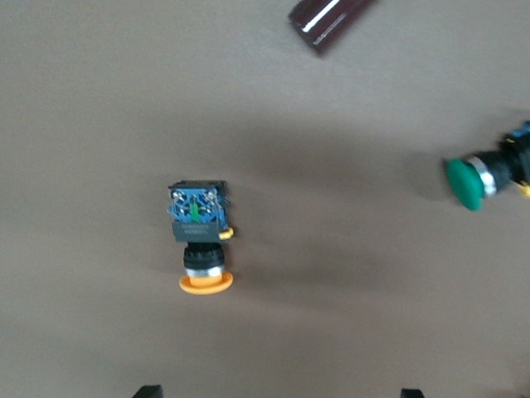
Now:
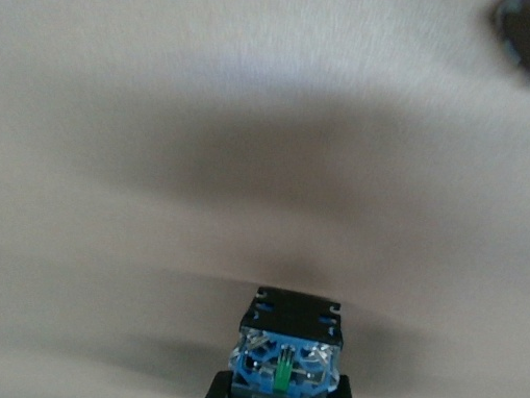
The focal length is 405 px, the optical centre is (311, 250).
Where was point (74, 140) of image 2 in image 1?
[96, 96]
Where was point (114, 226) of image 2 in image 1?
[118, 142]
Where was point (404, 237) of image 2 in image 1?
[270, 140]
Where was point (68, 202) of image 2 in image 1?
[94, 130]
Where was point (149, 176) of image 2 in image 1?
[135, 114]
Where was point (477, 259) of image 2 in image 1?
[311, 151]
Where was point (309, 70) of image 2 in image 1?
[210, 54]
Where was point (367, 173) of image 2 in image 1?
[246, 106]
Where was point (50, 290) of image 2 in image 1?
[86, 182]
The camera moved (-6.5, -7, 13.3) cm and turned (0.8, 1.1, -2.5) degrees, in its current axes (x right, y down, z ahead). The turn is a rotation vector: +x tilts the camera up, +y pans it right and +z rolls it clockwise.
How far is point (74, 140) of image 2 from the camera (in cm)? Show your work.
In image 1: (96, 96)
Lens distortion: small
With the camera's turn undone = (96, 96) rotated by (-0.8, -1.1, 2.5) degrees = (94, 91)
Parallax in y = 91 - 140 = -49 px
Pixels from centre = 91 - 250 = -159 px
Depth = (focal length * move down - pixels from centre * move ahead) / parallax = (405 * (-7) - (-159) * 13.3) / (-49) = (-2835 - (-2114.7)) / (-49) = -720.3 / (-49) = 14.7 cm
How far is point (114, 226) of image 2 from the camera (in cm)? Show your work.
In image 1: (118, 142)
Lens distortion: small
With the camera's turn undone = (118, 142) rotated by (-0.8, -1.1, 2.5) degrees = (114, 139)
Parallax in y = 139 - 226 = -87 px
Pixels from centre = 139 - 250 = -111 px
Depth = (focal length * move down - pixels from centre * move ahead) / parallax = (405 * (-7) - (-111) * 13.3) / (-87) = (-2835 - (-1476.3)) / (-87) = -1358.7 / (-87) = 15.6 cm
